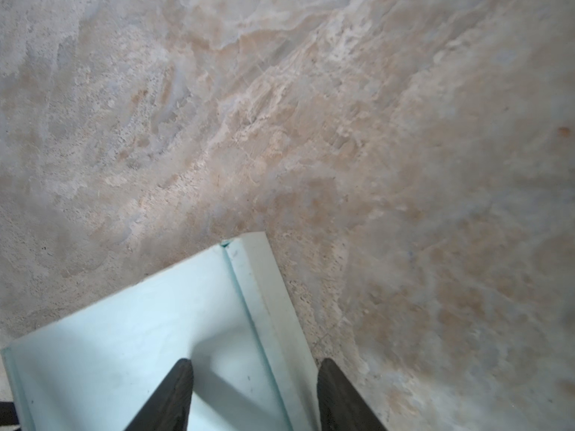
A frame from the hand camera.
(1) What's the distance between pixel column 249, row 185 and pixel column 95, row 292?
A. 0.128 metres
B. 0.234 metres
Solution: A
(2) From this vantage point, how far off is pixel column 86, row 84?
A. 0.070 metres
B. 0.151 metres
C. 0.328 metres
D. 0.032 metres
Solution: B
(3) So how far away from us is pixel column 258, row 420 in this picture?
A. 0.082 metres
B. 0.020 metres
C. 0.040 metres
Solution: A
(4) So how far away from us is pixel column 249, row 185 in this picture?
A. 0.129 metres
B. 0.071 metres
C. 0.039 metres
Solution: A
(5) In this picture, how far from the camera is pixel column 95, row 292?
A. 0.070 metres
B. 0.032 metres
C. 0.015 metres
D. 0.151 metres
Solution: D
(6) At what distance from the camera does pixel column 67, row 30 appear?
A. 0.083 metres
B. 0.154 metres
Solution: B
(7) Need depth of pixel column 30, row 36 from the camera.
A. 0.162 metres
B. 0.251 metres
Solution: A
